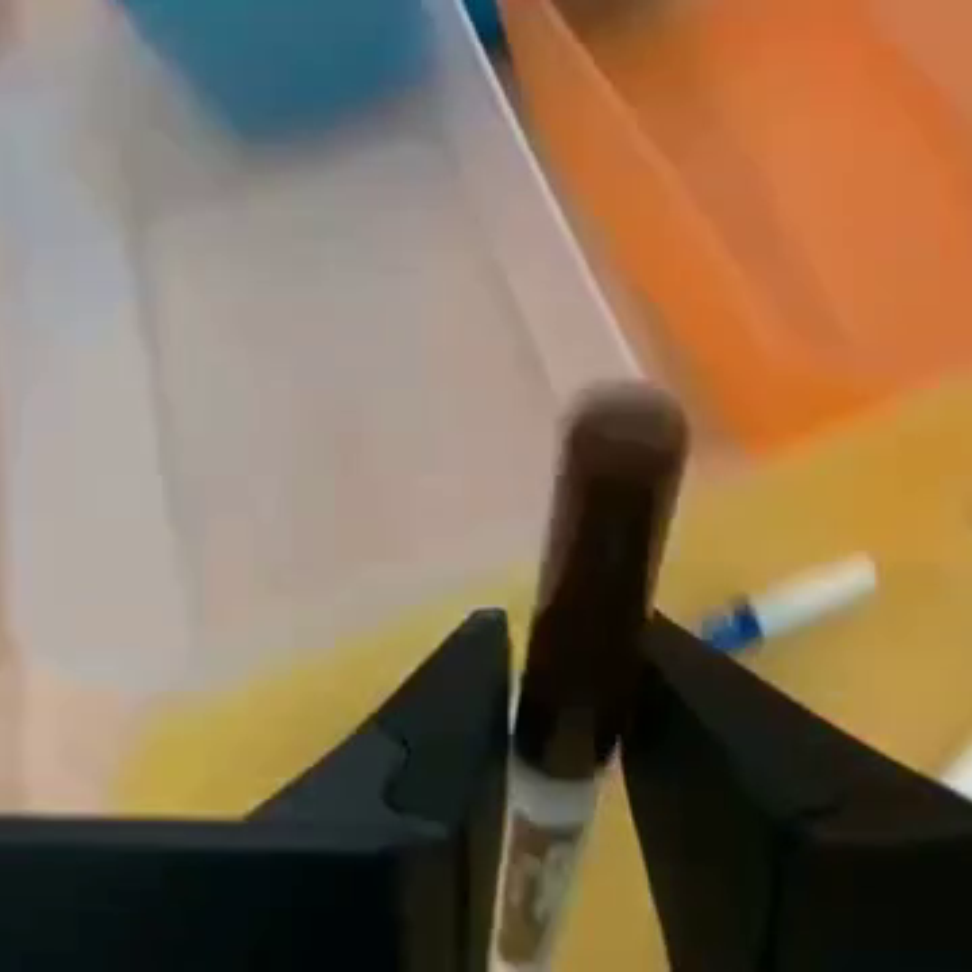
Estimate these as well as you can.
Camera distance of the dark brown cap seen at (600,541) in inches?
3.1 in.
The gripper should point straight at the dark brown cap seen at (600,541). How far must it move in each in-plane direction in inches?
Right 0.1 in; up 0.9 in.
